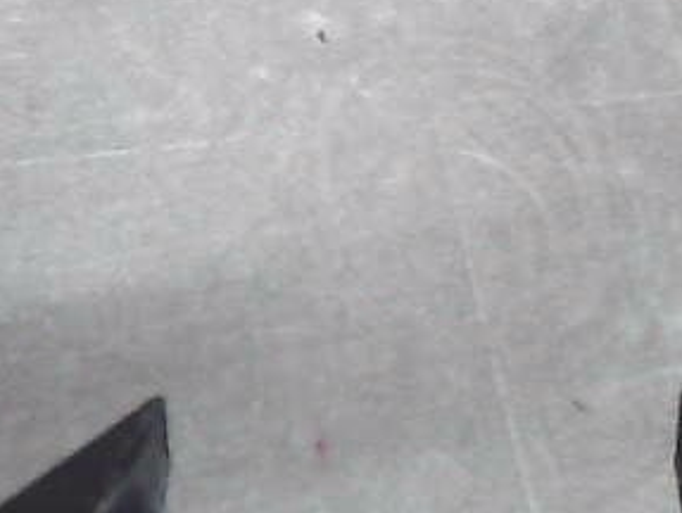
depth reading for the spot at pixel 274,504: 26.0 centimeters.
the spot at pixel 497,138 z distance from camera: 30.1 centimeters.
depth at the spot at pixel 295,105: 29.1 centimeters.
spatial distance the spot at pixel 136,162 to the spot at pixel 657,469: 15.6 centimeters.
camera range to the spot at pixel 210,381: 26.5 centimeters.
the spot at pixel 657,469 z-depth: 28.2 centimeters.
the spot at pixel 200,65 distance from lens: 28.9 centimeters.
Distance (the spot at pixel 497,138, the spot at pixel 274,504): 11.6 centimeters.
